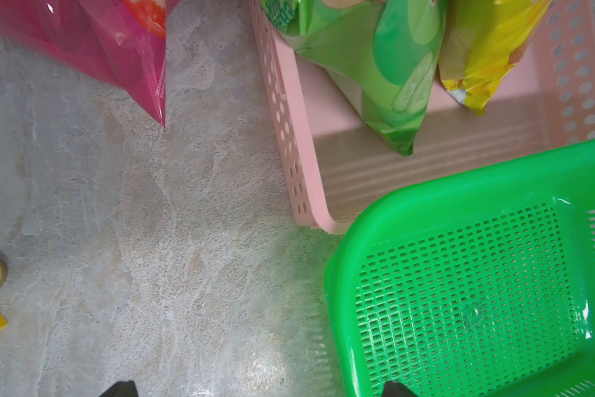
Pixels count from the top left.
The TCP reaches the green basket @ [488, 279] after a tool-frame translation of 23.5 centimeters to the right, 7.3 centimeters down and 16.4 centimeters forward.
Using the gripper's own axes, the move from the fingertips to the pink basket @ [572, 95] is 32.1 centimeters to the right, 8.8 centimeters up and 24.4 centimeters forward.
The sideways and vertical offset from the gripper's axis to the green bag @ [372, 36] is 5.4 centimeters to the right and 11.2 centimeters up.
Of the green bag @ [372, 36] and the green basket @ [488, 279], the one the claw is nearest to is the green bag.
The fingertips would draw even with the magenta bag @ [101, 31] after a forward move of 10.6 centimeters.
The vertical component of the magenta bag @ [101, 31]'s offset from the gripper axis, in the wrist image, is 11.6 centimeters up.
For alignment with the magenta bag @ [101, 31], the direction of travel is left.
